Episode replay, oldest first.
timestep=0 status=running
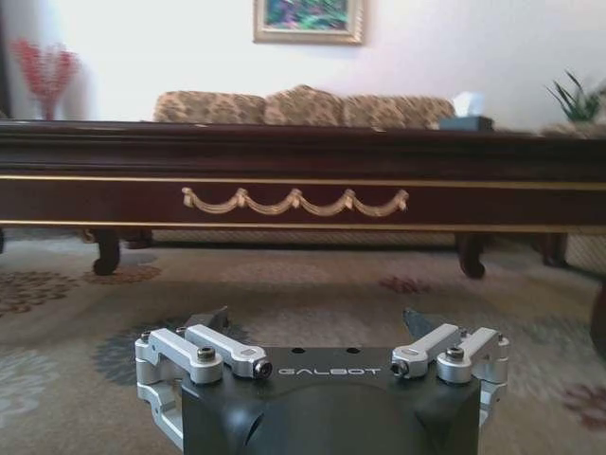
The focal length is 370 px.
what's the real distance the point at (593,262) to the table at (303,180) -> 1441 mm
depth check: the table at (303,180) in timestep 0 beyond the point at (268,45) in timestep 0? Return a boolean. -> False
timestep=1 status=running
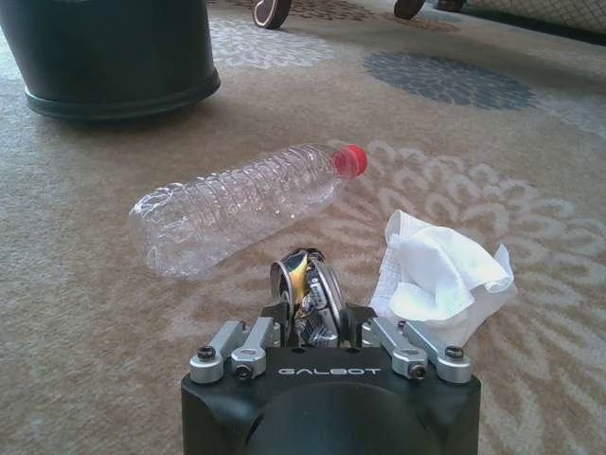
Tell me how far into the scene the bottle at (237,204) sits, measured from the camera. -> 277 mm
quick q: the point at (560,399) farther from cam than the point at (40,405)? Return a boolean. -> True
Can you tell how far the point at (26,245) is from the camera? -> 271 mm
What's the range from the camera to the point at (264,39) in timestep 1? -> 869 mm
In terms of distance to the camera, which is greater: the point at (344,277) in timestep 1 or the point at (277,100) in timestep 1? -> The point at (277,100) in timestep 1
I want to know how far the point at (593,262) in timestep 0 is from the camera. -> 1509 mm
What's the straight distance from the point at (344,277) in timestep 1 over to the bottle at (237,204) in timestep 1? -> 99 mm
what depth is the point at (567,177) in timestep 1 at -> 473 mm
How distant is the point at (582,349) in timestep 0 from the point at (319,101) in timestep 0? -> 2061 mm
